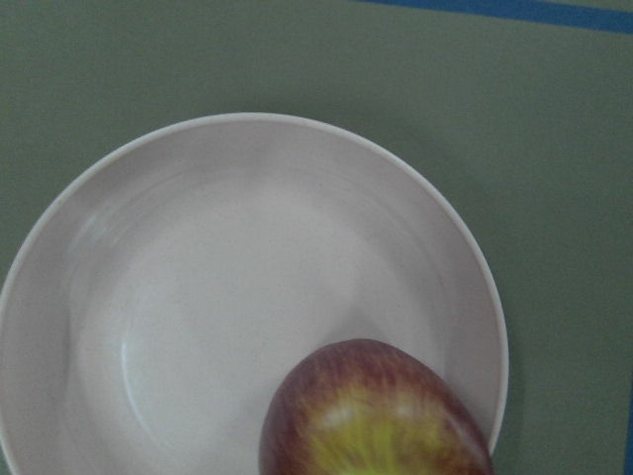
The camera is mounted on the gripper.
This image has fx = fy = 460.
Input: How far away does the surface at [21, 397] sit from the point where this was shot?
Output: Around 18.0 cm.
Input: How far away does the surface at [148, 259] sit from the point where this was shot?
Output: Around 19.7 cm.
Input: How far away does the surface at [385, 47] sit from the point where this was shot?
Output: Around 20.7 cm.
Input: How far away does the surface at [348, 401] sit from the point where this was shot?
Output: Around 16.0 cm.
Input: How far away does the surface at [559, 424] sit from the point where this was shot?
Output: Around 21.3 cm.
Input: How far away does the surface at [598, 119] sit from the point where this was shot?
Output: Around 21.3 cm.
